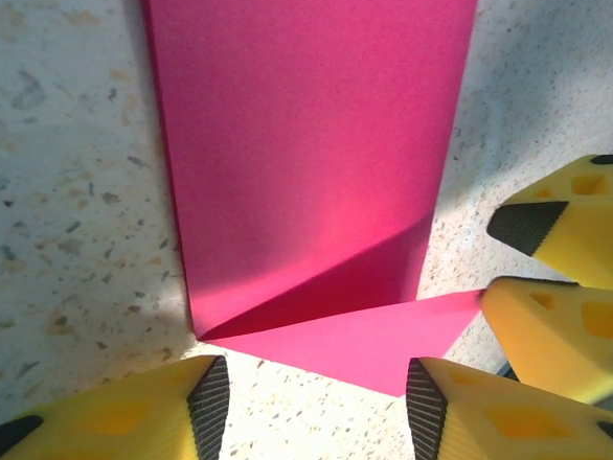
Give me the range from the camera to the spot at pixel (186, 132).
About 7 centimeters.
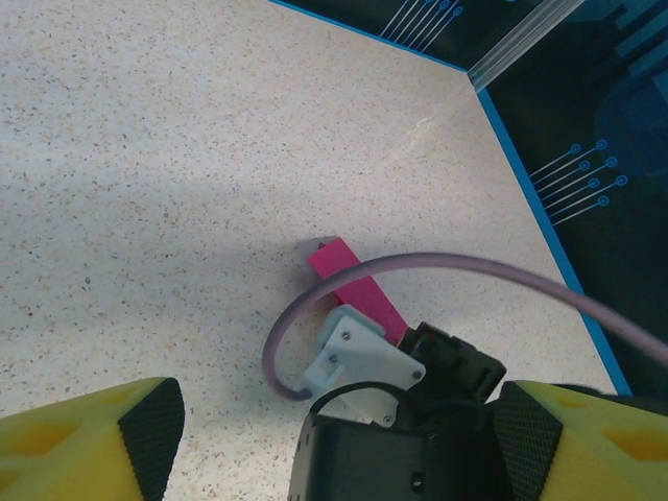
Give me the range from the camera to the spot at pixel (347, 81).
About 59 centimeters.
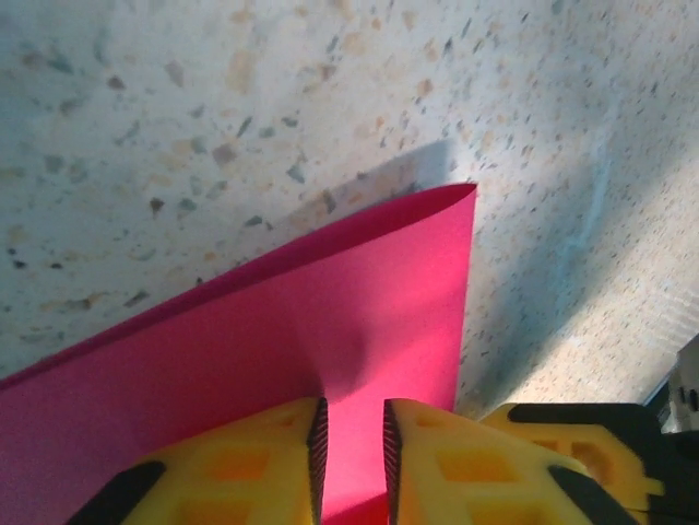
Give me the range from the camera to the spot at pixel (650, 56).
About 13 centimeters.
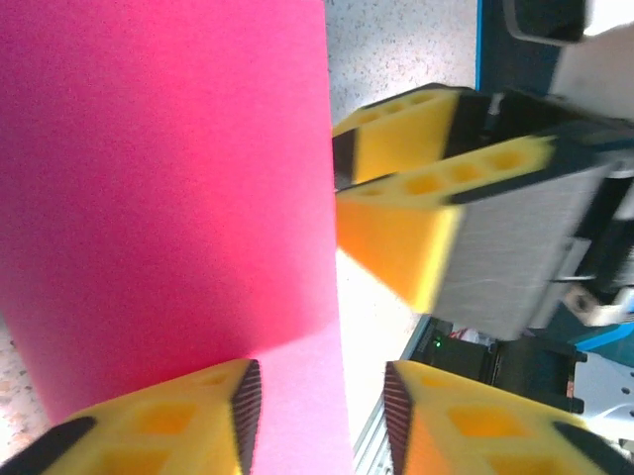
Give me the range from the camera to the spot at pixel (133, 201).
About 8 centimeters.
